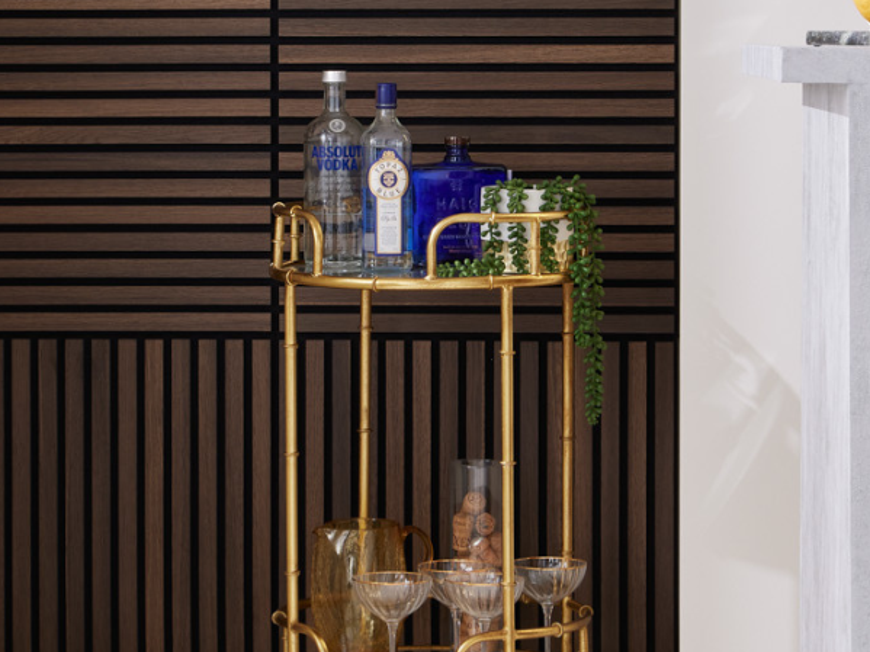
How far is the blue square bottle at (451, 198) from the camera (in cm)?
344.9
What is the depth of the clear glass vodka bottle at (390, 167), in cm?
335.5
